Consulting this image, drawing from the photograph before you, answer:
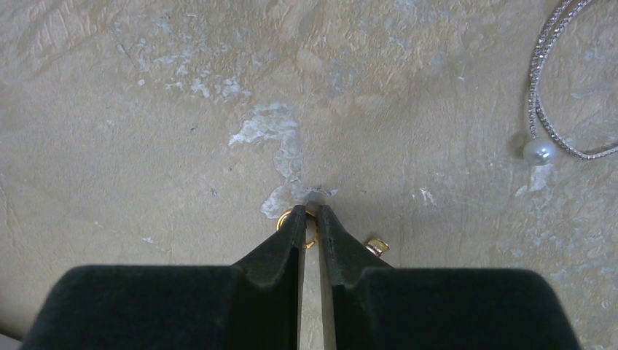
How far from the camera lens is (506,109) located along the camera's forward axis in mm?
136

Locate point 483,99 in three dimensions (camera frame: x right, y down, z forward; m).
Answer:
(0.073, -0.035, 0.136)

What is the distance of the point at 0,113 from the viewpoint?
152 millimetres

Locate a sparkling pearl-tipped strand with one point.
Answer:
[539, 151]

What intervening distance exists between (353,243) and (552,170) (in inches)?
4.21

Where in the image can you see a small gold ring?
[283, 217]

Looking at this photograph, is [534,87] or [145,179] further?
[145,179]

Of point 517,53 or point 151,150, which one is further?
point 151,150

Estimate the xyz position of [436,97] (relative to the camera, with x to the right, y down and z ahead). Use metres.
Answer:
(0.053, -0.036, 0.137)

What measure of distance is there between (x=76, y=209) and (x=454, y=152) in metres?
0.19

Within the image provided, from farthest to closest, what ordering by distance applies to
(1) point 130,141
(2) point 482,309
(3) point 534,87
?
(1) point 130,141
(3) point 534,87
(2) point 482,309

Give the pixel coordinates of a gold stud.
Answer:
(376, 246)

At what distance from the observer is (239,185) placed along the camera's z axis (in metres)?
0.15

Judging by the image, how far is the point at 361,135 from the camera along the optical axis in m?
0.14

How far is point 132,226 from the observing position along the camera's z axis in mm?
162

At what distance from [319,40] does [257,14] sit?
29mm

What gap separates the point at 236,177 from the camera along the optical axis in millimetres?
152

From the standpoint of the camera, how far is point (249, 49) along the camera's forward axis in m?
0.14

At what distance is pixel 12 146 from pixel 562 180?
0.26 m

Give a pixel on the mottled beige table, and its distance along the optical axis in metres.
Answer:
(146,109), 0.147 metres

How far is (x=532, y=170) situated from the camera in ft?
0.46
